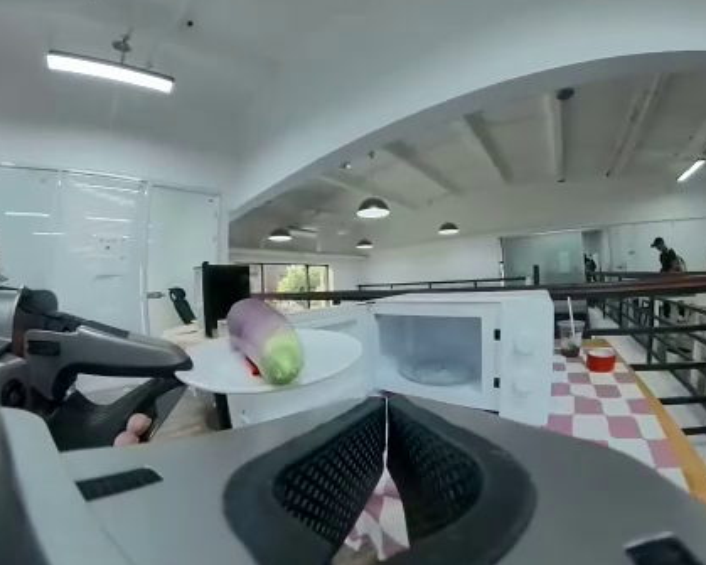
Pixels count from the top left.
1. Camera distance of point (595, 196)?
~3.54 m
2. From the camera, how far is the small red bowl at (599, 360)?
~0.54 m
3. Which sits closer to the camera, point (378, 142) or point (595, 211), in this frame?
point (378, 142)
4. For this image, is point (297, 118) less than 3.2 m away from the camera? Write 1 for yes and 0 for no.
1
5. What distance separates point (428, 36) from the camera?
~1.34 m
6. quick q: point (556, 129) farther from cam than point (514, 321)? Write 1 for yes and 0 for no.
1
